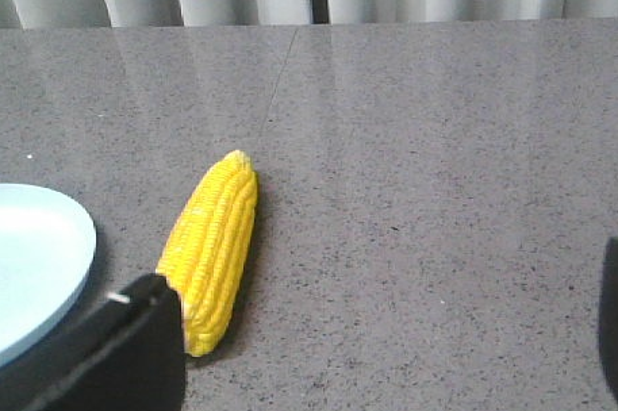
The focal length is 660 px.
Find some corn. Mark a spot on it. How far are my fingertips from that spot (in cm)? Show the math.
Where the fingertips would meet: pixel (399, 317), depth ≈ 11.7 cm
Corn: pixel (202, 264), depth ≈ 39.0 cm
Forward = object depth - fingertip depth = 39.0 - 11.7 = 27.3 cm
Right of the fingertips ≈ -10.9 cm
Down from the fingertips ≈ 4.4 cm
Straight-line distance = √(forward² + right² + down²) = √(27.3² + (-10.9)² + 4.4²) = 29.7 cm
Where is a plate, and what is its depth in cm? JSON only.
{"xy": [25, 238], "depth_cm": 47.8}
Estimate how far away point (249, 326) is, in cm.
40.9
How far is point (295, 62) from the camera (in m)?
0.709
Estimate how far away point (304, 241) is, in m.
0.471
